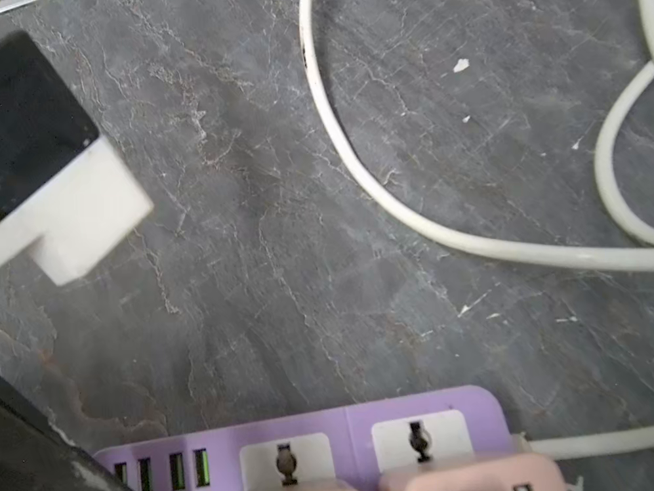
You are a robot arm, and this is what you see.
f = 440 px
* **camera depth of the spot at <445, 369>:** 20.3 cm
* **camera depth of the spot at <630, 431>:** 19.3 cm
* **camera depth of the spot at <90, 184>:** 9.7 cm
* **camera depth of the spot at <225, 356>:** 19.6 cm
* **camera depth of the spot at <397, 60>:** 27.0 cm
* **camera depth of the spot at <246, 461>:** 15.2 cm
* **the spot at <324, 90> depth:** 24.4 cm
